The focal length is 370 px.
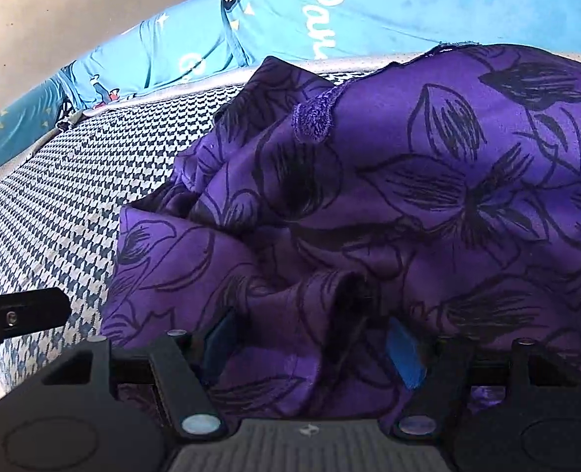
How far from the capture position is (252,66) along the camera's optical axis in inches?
21.24

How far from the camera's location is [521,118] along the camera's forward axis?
13.2 cm

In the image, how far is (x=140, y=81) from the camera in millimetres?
728

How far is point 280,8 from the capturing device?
0.47 metres

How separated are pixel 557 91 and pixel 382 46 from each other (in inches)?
13.83

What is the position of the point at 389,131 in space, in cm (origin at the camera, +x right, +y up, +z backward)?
(4.6, 4.9, -16.4)

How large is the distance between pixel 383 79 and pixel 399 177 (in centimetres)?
5.0

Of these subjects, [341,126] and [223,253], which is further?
[223,253]

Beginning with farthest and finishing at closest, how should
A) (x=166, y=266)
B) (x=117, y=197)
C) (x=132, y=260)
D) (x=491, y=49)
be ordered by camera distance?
(x=117, y=197) → (x=132, y=260) → (x=166, y=266) → (x=491, y=49)

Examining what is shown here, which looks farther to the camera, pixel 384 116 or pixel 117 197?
pixel 117 197

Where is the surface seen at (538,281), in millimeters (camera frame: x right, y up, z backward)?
(100, -19, -124)

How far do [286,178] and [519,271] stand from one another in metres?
0.12

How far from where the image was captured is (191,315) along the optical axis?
0.18 m

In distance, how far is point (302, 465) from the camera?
48 mm

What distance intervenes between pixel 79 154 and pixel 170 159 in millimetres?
331

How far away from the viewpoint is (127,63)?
2.385ft

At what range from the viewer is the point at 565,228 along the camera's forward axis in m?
0.15

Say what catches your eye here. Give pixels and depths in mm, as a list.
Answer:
- garment (454,193): 170 mm
